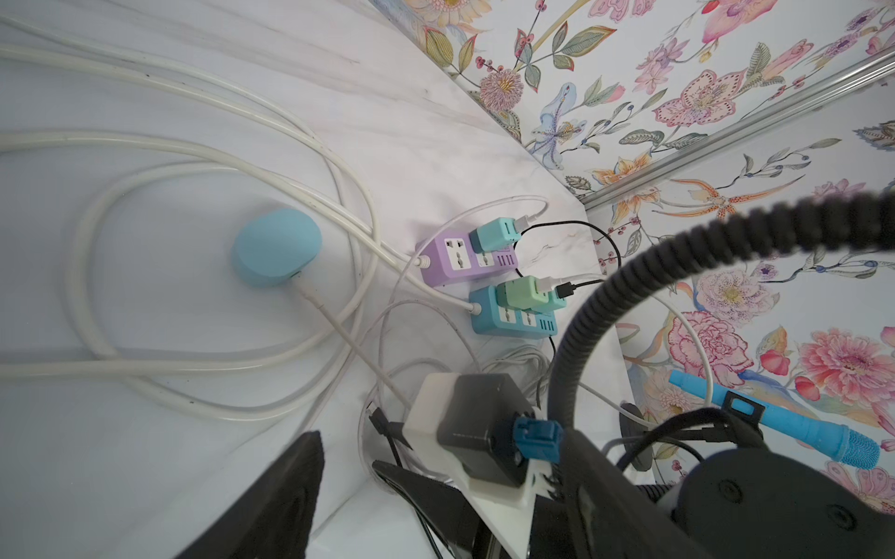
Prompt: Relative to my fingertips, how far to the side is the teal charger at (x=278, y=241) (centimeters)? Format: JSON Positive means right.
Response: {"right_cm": -10.9}

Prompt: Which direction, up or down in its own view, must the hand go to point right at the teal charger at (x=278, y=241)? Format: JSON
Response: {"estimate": "up"}

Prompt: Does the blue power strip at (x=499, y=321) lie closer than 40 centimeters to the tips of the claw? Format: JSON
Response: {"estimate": true}

